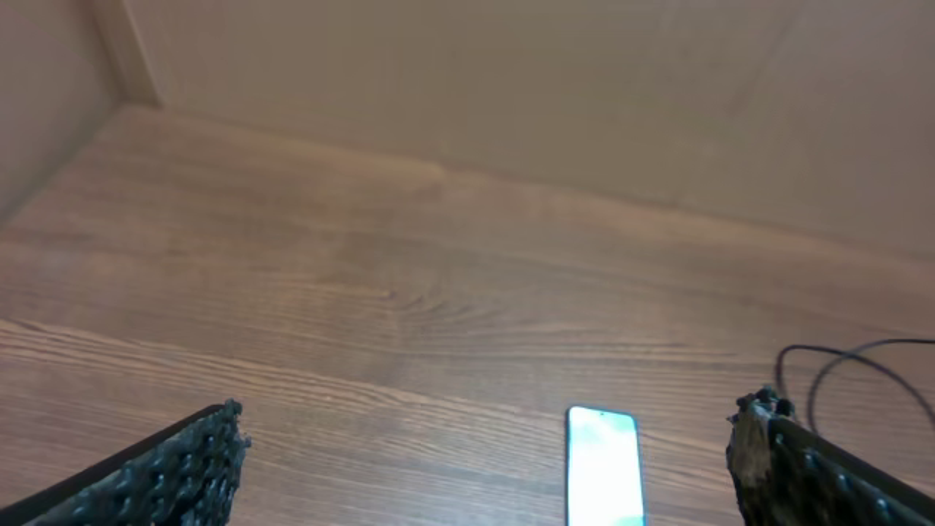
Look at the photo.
In the wrist view, how should the gripper be shifted to sit in line with the phone?
Answer: right 13.7 cm, down 33.1 cm
